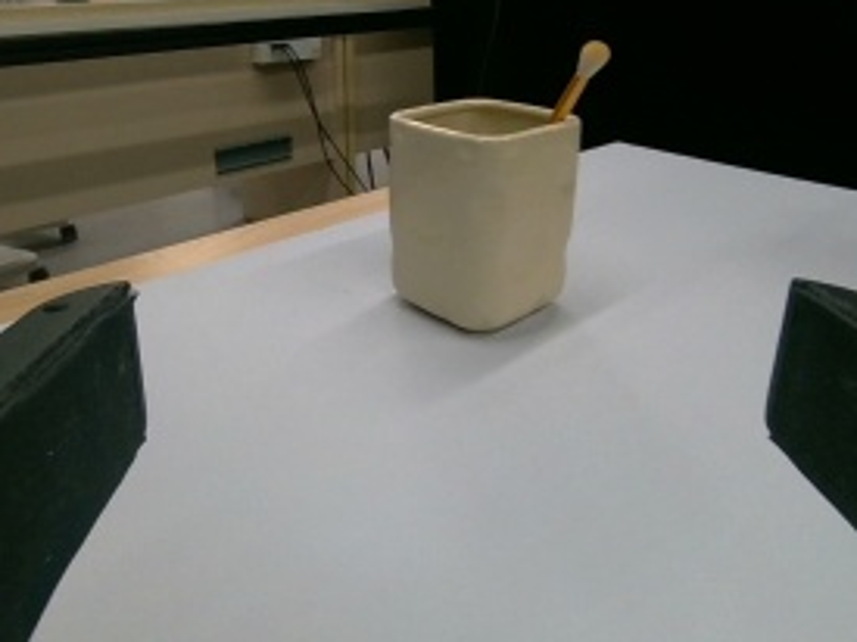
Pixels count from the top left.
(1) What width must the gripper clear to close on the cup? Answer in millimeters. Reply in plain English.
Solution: In reality, the cup is 96 mm wide.
